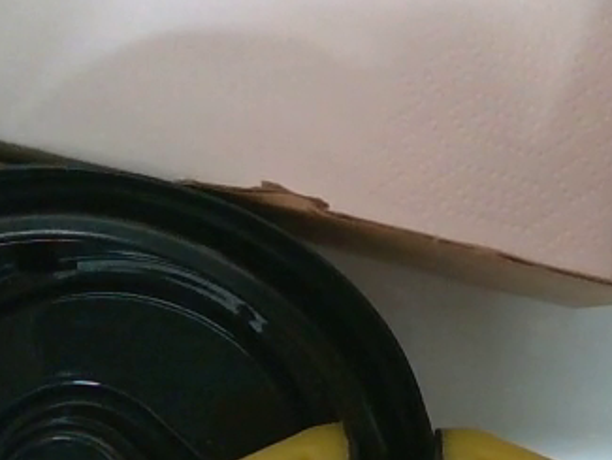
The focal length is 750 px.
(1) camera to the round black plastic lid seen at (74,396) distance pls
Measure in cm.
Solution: 11.1
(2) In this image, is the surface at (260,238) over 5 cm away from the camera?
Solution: yes
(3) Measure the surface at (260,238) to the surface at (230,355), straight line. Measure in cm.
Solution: 2.1
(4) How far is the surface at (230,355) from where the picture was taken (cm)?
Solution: 10.9
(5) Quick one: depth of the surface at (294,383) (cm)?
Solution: 10.6
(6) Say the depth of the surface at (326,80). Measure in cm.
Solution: 11.9
